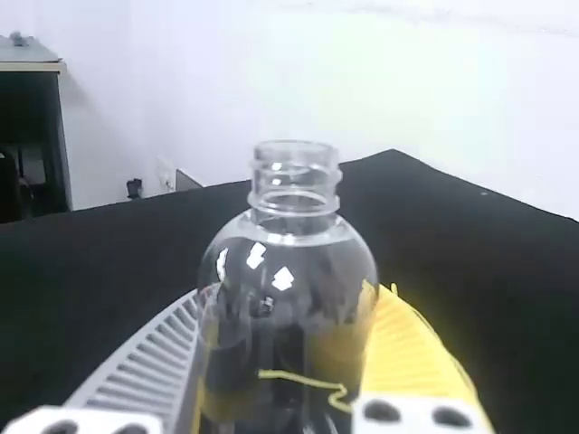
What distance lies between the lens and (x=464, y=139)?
27.91 inches

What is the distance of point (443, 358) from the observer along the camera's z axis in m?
0.09

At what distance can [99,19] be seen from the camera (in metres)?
1.60

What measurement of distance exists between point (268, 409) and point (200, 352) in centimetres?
2.0

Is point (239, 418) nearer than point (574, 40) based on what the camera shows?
Yes

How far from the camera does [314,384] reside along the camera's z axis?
0.09 m

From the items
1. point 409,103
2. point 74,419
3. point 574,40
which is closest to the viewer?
point 74,419

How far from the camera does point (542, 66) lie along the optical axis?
598 millimetres

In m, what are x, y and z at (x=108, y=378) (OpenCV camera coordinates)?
(-0.035, 0.034, 0.084)

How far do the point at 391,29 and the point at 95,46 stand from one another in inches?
51.41

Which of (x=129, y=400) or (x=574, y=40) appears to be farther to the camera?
(x=574, y=40)

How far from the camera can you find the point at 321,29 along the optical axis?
91.5 cm

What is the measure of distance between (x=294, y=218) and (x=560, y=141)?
0.65 m

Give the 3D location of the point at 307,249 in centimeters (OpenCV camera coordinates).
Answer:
(0.7, 0.9, 9.7)

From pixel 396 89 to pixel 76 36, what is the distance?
1368mm

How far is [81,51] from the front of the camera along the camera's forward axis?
1622mm

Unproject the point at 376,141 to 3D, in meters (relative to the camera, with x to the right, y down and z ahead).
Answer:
(0.203, -0.147, 0.855)

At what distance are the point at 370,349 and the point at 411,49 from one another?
76.9cm

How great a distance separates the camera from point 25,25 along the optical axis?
1528mm

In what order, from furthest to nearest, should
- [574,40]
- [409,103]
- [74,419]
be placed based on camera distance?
[409,103] → [574,40] → [74,419]

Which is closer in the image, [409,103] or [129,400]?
[129,400]

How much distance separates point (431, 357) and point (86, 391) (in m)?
0.07

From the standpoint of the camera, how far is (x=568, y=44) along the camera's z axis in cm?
56.7
